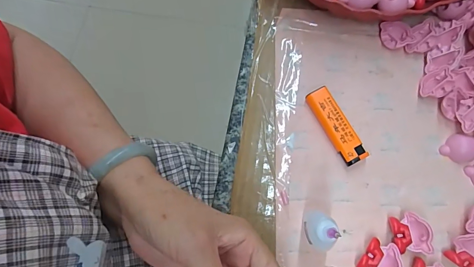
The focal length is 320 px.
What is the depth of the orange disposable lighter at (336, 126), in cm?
30.9
